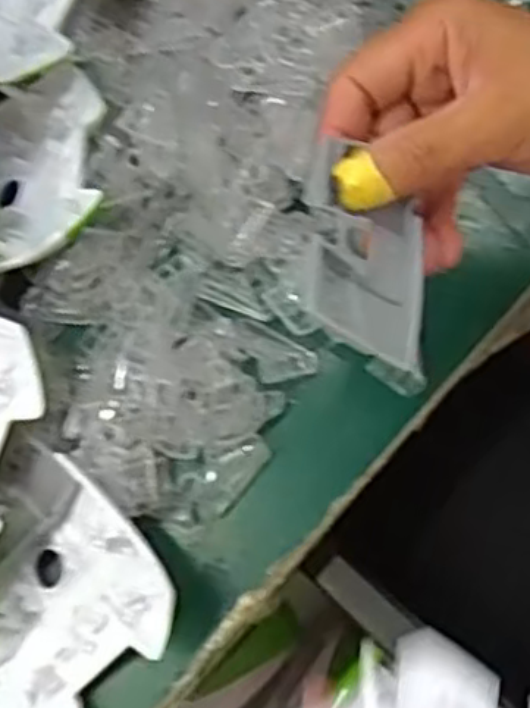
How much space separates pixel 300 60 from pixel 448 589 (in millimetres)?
321

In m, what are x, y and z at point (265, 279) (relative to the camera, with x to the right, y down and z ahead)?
(0.001, -0.035, 0.423)

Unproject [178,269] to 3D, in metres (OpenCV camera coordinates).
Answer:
(-0.038, -0.039, 0.419)

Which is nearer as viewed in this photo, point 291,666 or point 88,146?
point 88,146

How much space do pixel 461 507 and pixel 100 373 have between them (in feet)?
0.85

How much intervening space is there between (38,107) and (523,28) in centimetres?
23.9

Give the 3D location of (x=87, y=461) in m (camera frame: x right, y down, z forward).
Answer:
(-0.073, 0.043, 0.404)

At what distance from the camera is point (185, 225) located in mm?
427

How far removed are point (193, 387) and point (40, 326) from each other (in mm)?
81

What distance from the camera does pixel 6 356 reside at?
0.38 meters

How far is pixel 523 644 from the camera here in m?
0.54

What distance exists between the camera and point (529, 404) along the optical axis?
0.56 meters

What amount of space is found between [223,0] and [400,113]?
15.7cm

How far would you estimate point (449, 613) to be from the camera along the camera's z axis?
55.0 cm

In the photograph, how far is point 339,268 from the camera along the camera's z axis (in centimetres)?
29.5

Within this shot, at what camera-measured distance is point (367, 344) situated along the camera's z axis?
0.931 feet

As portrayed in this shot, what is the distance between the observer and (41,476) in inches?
15.91

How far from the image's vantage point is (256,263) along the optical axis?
42.5 cm

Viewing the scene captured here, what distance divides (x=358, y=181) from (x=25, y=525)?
212 millimetres
